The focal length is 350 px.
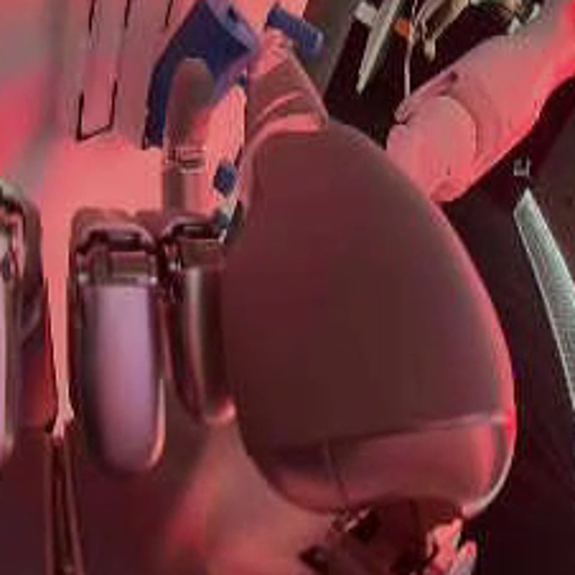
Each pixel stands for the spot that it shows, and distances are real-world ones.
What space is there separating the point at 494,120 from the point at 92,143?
0.414 meters

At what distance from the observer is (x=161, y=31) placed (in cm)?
11.5

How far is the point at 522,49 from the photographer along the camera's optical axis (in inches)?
13.37

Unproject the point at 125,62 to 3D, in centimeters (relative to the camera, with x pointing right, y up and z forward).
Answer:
(-6.3, 6.9, 11.0)

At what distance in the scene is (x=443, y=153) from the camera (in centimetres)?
35.0

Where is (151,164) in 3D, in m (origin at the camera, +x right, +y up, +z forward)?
(-0.083, 0.059, 0.191)

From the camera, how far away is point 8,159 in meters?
0.093

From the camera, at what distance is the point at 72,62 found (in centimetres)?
9.5

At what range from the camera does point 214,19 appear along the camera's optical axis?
0.108 m

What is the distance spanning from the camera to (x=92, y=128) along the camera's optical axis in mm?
116

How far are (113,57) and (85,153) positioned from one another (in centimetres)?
4.5

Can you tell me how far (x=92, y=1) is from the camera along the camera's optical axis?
0.081 m

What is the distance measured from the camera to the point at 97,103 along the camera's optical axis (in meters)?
0.111

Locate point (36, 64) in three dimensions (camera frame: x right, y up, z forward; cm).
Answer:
(-8.6, 5.7, 8.4)

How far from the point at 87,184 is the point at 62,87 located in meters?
0.050
